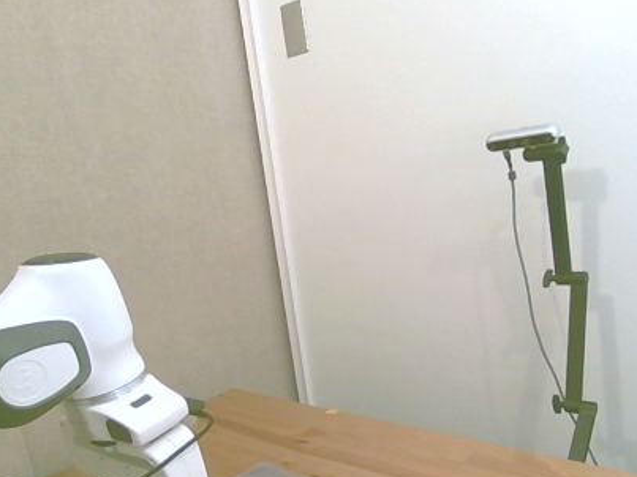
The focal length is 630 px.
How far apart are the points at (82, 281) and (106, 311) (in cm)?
3.5
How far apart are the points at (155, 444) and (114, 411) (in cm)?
5.1
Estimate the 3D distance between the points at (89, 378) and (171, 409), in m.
0.081
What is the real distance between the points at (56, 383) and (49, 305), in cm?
6.9
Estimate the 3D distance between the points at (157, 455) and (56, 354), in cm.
13.1
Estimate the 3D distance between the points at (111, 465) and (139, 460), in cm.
5.5
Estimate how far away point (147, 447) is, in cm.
58.7
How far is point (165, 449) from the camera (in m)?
0.590
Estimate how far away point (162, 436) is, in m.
0.598
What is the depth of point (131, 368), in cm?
61.5
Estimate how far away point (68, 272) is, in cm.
56.3
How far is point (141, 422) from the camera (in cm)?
58.2
